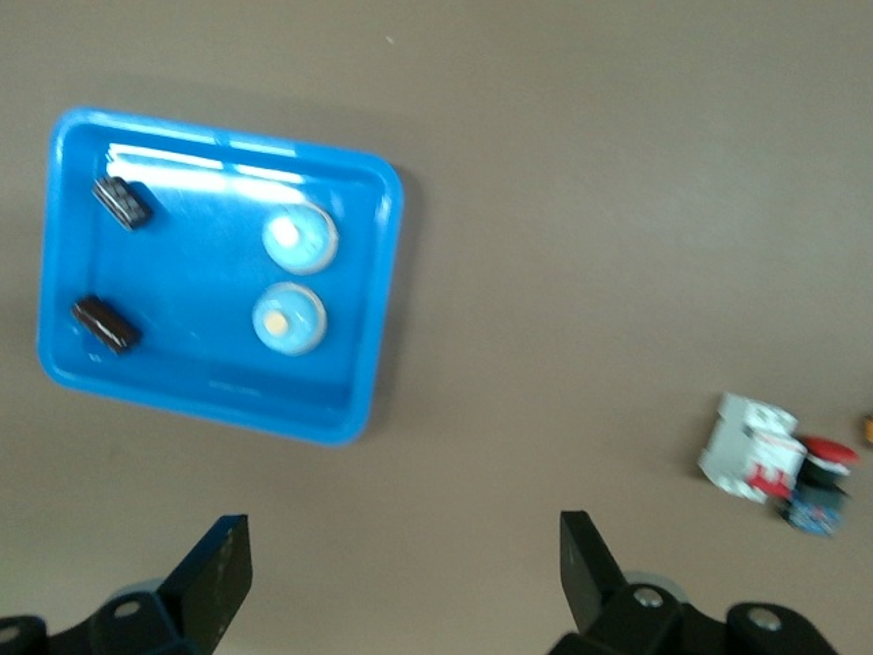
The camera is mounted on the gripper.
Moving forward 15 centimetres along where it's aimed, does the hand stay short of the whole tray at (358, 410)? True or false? True
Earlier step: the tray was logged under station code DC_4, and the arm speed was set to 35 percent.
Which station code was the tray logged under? The tray was logged under station code DC_4.
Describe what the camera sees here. A blue tray holding two dark oblong items and two round light-blue items sits on a plain brownish-grey surface. Off to the right is a small cluster of objects, including a white one with red markings and one with a red top. Two black gripper fingers reach in from the bottom edge.
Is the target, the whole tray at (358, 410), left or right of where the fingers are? Left
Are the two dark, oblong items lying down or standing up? Lying
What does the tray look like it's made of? Shiny plastic
